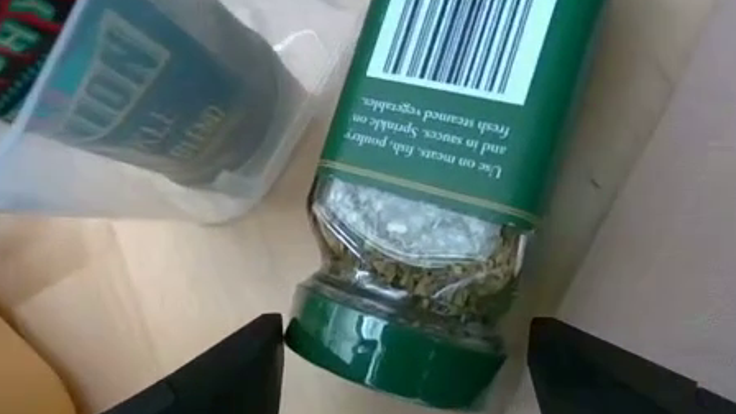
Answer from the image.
- Can you tell how far the green-capped spice jar @ [447, 193] is from the camera? Reply in plain English.
- The depth at the green-capped spice jar @ [447, 193] is 8.9 cm.
- Depth reading at pixel [598, 212]? Reply in plain English.
- Pixel [598, 212] lies at roughly 12.0 cm from the camera.
- Is the camera more than 20 cm away from pixel [506, 63]?
- No.
- how far is the green-capped spice jar @ [447, 193] from pixel [598, 212] in real life
Reply in plain English.
- The distance from pixel [598, 212] to the green-capped spice jar @ [447, 193] is 5.0 cm.
- Need depth of the green cap @ [393, 345] from the camera. Reply in plain English.
- Seen from the camera, the green cap @ [393, 345] lies at a depth of 8.8 cm.
- Based on this photo, what's the distance between pixel [345, 316] and the green cap @ [393, 345]? Reply in plain English.
- distance from pixel [345, 316] to the green cap @ [393, 345] is roughly 1.0 cm
- Give the depth of pixel [639, 326] relative to the camera. Reply in plain English.
- Along the camera's viewing axis, pixel [639, 326] is 11.1 cm out.
- Estimate how far pixel [639, 326] lies from pixel [477, 408] in the physical scene. Reply in plain English.
- The direct distance between pixel [477, 408] and pixel [639, 326] works out to 4.2 cm.
